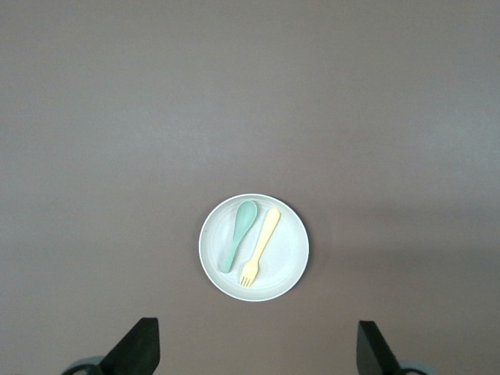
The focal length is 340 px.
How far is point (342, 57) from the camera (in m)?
0.578
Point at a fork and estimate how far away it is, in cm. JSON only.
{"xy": [249, 271], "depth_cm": 62.4}
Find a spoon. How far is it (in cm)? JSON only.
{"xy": [246, 214], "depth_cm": 60.7}
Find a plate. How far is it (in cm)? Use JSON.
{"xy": [282, 264], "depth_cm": 62.6}
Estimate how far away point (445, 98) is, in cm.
58.0
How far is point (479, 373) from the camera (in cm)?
63.6
